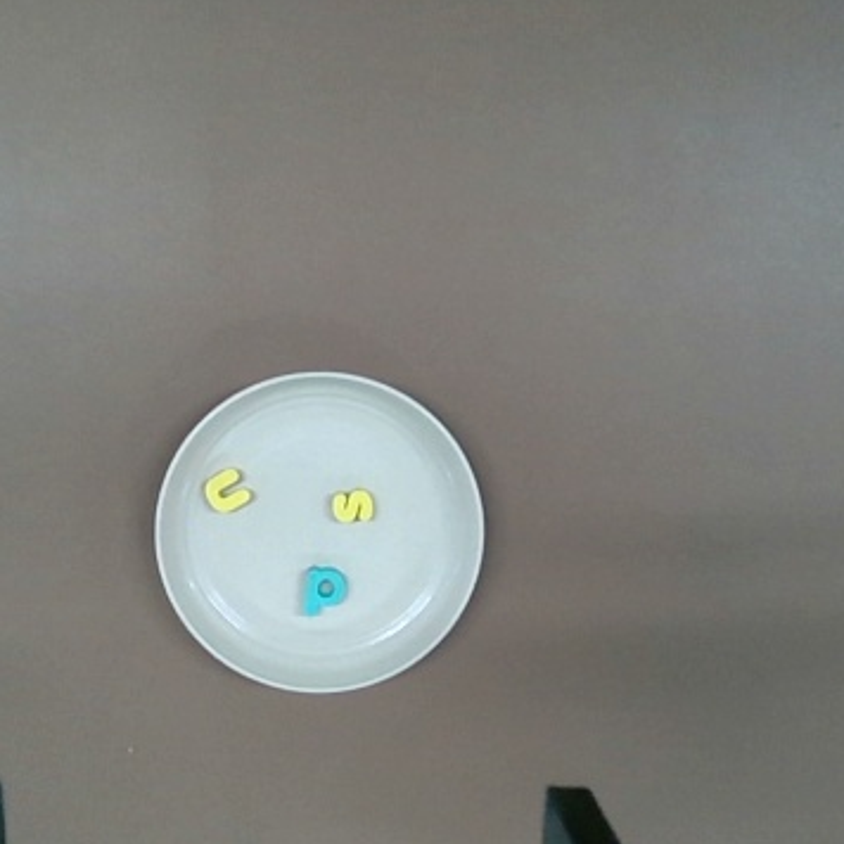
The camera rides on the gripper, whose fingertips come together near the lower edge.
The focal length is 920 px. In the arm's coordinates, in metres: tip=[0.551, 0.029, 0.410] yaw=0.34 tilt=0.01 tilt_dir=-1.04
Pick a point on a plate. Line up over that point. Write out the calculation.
Plate: pixel (318, 503)
Where the gripper would land: (316, 485)
Offset right in the picture ~ 0.001 m
Offset up in the picture ~ -0.011 m
Picture right, in the arm's axes = (cos(yaw), sin(yaw)) = (cos(0.34), sin(0.34)) = (0.943, 0.333)
Picture up, in the arm's axes = (-sin(yaw), cos(yaw)) = (-0.333, 0.943)
Move = offset right * picture right + offset up * picture up = 0.001 * (0.943, 0.333) + (-0.011) * (-0.333, 0.943) = (0.005, -0.010) m
New position = tip + move = (0.551, 0.029) + (0.005, -0.010) = (0.556, 0.019) m
Length of the move = sqrt(0.005**2 + (-0.010)**2) = 0.011 m
Lined up before the move (within 0.02 m)? 0.011 < 0.02, so yes
